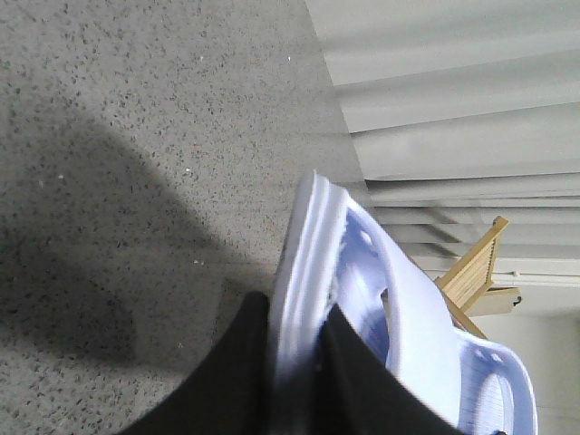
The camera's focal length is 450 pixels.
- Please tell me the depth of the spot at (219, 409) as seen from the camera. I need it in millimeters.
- approximately 67 millimeters
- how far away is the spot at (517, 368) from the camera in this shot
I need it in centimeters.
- approximately 37.7 centimeters
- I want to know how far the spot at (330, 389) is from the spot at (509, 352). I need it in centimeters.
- approximately 35.9 centimeters
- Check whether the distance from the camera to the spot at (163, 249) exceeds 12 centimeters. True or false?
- true
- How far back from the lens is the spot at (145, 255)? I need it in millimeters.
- approximately 250 millimeters
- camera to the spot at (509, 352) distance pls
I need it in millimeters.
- approximately 378 millimeters
